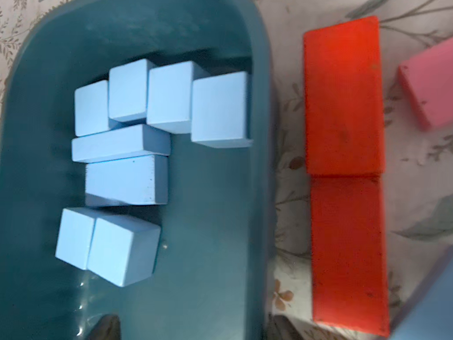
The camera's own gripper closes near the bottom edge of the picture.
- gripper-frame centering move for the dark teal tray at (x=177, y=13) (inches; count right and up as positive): [-0.4, 3.3]
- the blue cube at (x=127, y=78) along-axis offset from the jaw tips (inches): 4.4
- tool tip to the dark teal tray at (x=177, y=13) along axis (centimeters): 10.2
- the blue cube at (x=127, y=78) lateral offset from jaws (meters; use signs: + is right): -0.040
